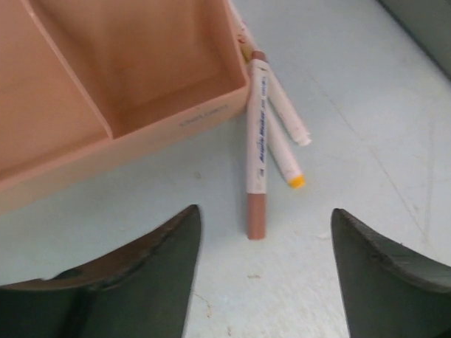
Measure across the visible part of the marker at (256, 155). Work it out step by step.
Real size ~ 12.2 cm
Edges: (254, 239), (259, 52)
Size in pixels = sqrt((259 - 254)**2 + (239 - 52)**2) = 187 px
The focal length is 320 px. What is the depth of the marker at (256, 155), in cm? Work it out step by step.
Distance = focal length * real size / size in pixels = 320 * 12.2 / 187 = 20.9 cm
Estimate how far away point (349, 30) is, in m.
0.244
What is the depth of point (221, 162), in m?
0.218
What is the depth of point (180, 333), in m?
0.110
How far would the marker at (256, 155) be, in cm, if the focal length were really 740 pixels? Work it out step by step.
Distance = focal length * real size / size in pixels = 740 * 12.2 / 187 = 48.3 cm
